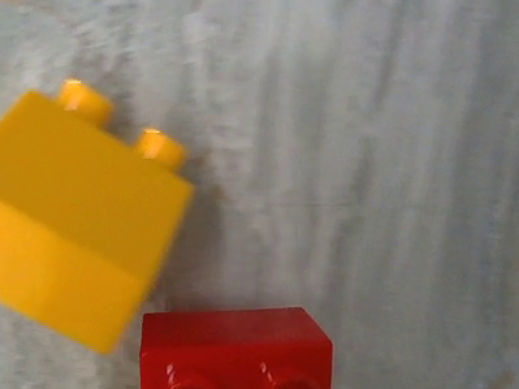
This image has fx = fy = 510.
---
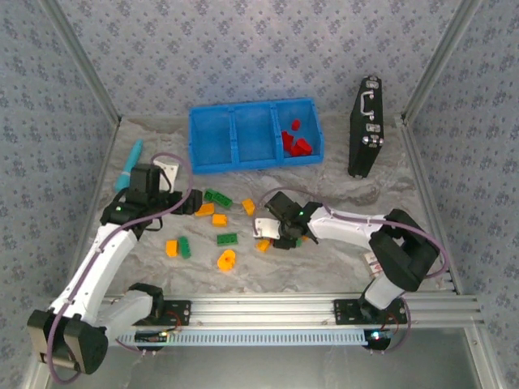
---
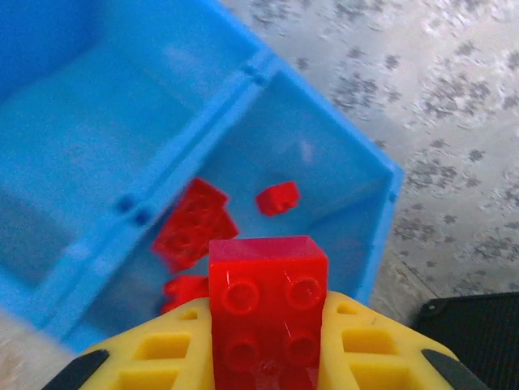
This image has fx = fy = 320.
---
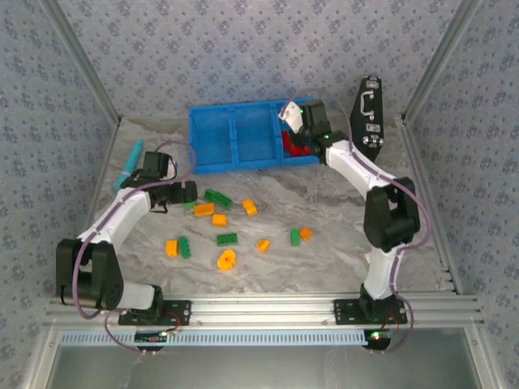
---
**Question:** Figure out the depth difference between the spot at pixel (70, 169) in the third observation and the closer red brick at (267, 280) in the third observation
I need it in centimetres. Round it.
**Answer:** by 17 cm

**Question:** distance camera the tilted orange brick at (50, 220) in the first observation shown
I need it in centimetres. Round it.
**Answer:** Somewhere near 7 cm.

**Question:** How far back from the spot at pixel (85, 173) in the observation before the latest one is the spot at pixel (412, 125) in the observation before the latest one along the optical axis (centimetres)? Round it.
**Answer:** 4 cm more distance.

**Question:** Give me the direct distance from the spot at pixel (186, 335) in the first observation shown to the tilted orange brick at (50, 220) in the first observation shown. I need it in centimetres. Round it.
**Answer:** I'd say 3 cm.

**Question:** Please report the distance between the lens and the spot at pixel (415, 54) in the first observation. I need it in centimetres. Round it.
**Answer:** It's roughly 11 cm from the lens.

